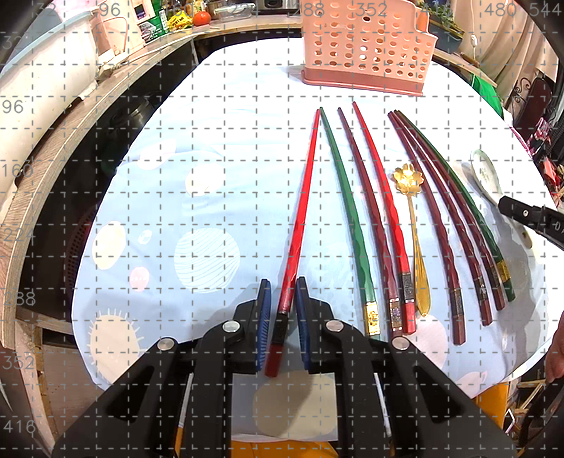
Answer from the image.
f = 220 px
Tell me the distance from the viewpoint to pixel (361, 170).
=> 16.4 cm.
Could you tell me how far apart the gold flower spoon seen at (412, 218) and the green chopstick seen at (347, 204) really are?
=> 5.4 cm.
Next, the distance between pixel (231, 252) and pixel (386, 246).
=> 10.3 cm.
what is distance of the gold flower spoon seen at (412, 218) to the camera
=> 14.3 cm.
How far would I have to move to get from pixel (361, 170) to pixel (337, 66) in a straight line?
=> 16.7 cm.
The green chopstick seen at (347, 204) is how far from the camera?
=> 15.0 cm.
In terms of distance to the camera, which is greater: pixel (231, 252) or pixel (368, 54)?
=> Pixel (368, 54).
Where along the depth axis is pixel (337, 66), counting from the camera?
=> 21.3 cm.
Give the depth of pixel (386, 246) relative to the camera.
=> 13.3 cm.
